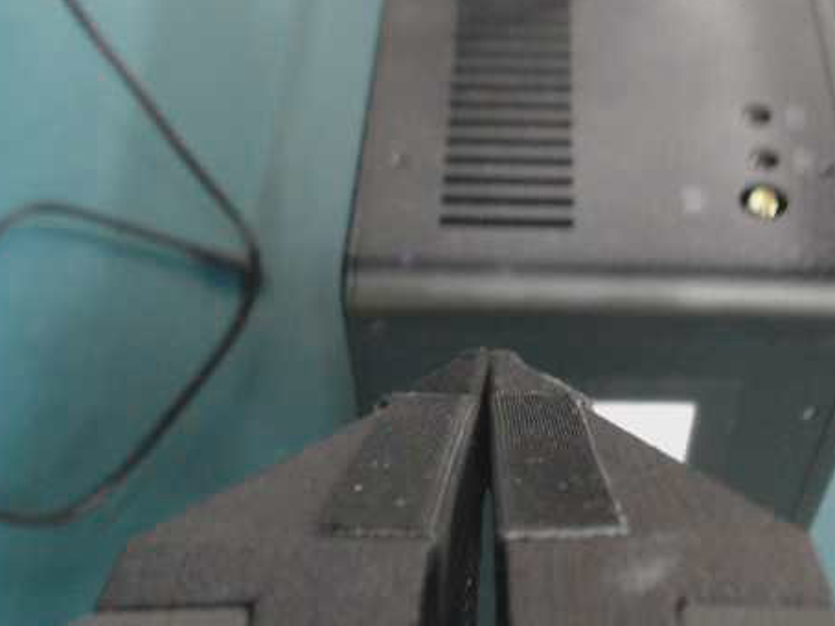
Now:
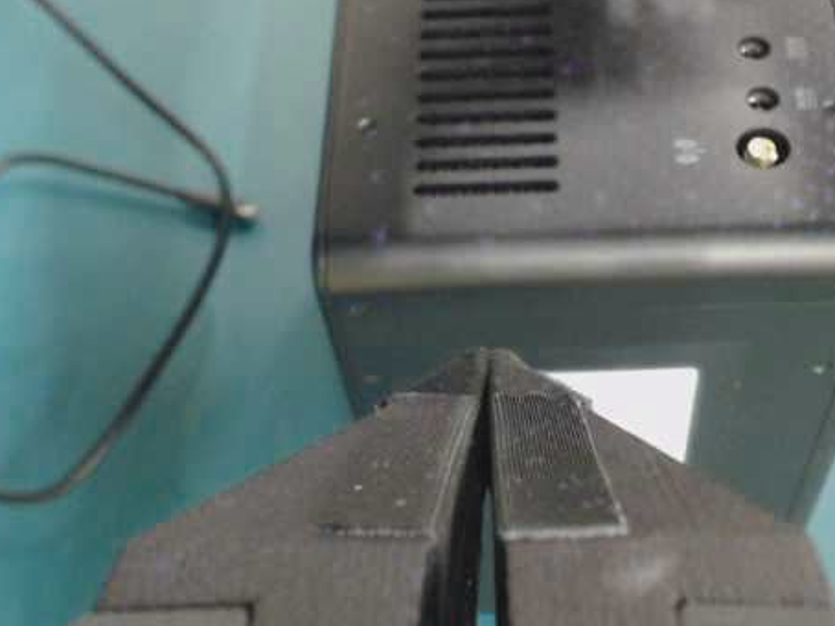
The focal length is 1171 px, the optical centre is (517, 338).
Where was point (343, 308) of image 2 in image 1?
[365, 326]
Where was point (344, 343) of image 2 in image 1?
[365, 361]
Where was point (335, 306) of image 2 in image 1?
[359, 324]
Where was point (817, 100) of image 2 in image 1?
[814, 163]
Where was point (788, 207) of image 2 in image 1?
[785, 254]
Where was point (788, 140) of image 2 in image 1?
[786, 196]
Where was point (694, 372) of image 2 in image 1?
[693, 406]
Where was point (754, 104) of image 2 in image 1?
[757, 163]
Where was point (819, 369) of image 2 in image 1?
[808, 412]
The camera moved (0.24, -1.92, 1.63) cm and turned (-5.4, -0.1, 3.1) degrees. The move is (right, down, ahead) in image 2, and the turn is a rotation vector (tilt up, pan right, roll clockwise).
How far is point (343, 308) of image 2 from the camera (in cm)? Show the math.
Match in image 1: (365, 326)
Lens distortion: small
Without the rotation = (365, 326) rotated by (5.4, 0.1, -3.1) degrees = (363, 224)
Parallax in y = 224 − 308 = -84 px
Pixels from centre = 224 − 338 = -114 px
Depth = (focal length × move down − pixels from centre × move ahead) / parallax = (1171 × (-1.92) − (-114) × 1.63) / (-84) = (-2248.32 − (-185.82)) / (-84) = -2062.5 / (-84) = 24.6 cm
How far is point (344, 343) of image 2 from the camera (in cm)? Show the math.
Match in image 1: (365, 361)
Lens distortion: small
Without the rotation = (365, 361) rotated by (5.4, 0.1, -3.1) degrees = (365, 259)
Parallax in y = 259 − 343 = -84 px
Pixels from centre = 259 − 338 = -79 px
Depth = (focal length × move down − pixels from centre × move ahead) / parallax = (1171 × (-1.92) − (-79) × 1.63) / (-84) = (-2248.32 − (-128.77)) / (-84) = -2119.55 / (-84) = 25.2 cm
